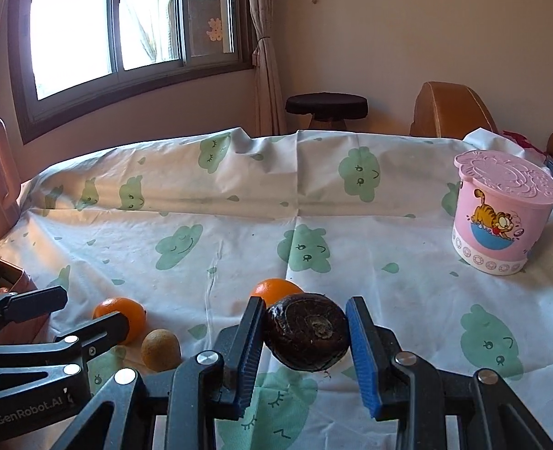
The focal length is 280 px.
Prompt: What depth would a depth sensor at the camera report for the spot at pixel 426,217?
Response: It's 261 mm away.

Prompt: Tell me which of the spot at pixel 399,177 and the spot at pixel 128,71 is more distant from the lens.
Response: Looks like the spot at pixel 128,71.

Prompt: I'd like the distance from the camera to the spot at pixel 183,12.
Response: It's 1363 mm away.

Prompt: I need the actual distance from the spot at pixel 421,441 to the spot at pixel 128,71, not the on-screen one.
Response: About 1695 mm, straight-line.

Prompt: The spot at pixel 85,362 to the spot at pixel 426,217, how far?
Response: My estimate is 303 mm.

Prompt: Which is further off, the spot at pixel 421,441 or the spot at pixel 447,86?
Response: The spot at pixel 447,86, it's more distant.

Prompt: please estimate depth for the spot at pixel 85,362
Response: Depth: 96 mm.

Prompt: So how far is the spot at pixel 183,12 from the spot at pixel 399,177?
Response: That's roughly 1870 mm.

